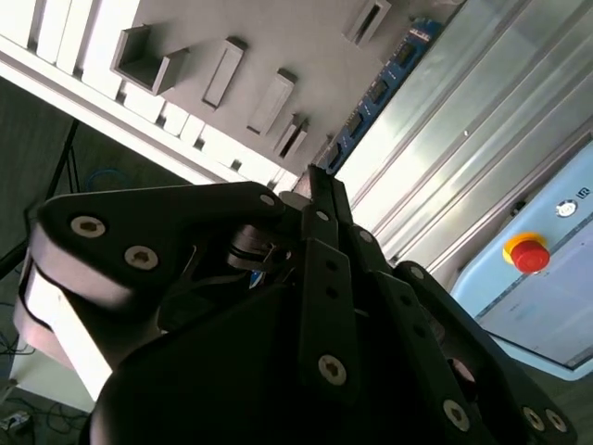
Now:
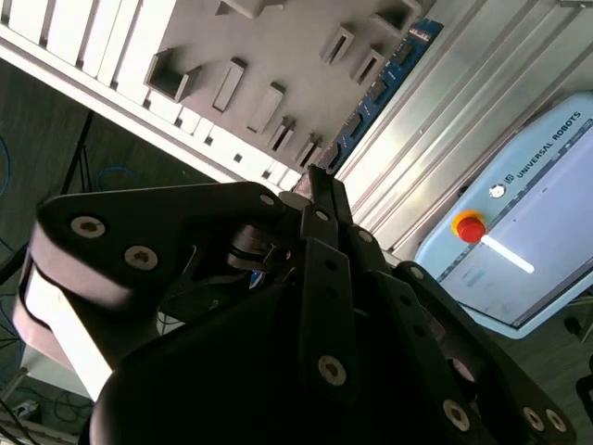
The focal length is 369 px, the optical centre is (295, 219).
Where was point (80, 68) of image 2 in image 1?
[33, 51]
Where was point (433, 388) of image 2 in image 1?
on the gripper
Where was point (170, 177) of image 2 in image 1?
[164, 180]
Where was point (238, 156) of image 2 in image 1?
[236, 163]
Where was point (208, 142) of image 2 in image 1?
[198, 146]
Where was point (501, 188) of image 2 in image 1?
[571, 205]
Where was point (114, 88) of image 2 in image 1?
[78, 77]
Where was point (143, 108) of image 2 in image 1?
[116, 104]
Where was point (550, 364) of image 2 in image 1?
hidden
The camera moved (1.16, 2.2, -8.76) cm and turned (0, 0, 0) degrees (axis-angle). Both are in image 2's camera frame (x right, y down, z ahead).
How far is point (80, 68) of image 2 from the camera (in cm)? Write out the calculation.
Same point in image 1: (33, 51)
Lens distortion: small
Corrected for the turn = (33, 51) rotated by (0, 0, 0) degrees = (33, 51)
Parallax in x = 33 − 80 = -47 px
Pixels from centre = 33 − 295 = -262 px
Depth = (focal length × move right − pixels from centre × move ahead) / parallax = (369 × 1.16 − (-262) × (-8.76)) / (-47) = (428.04 − 2295.12) / (-47) = -1867.08 / (-47) = 39.7 cm
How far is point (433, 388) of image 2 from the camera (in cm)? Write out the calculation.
Same point in image 1: it moves with the camera, so can't triangulate
Estimated depth ≈ 7.2 cm
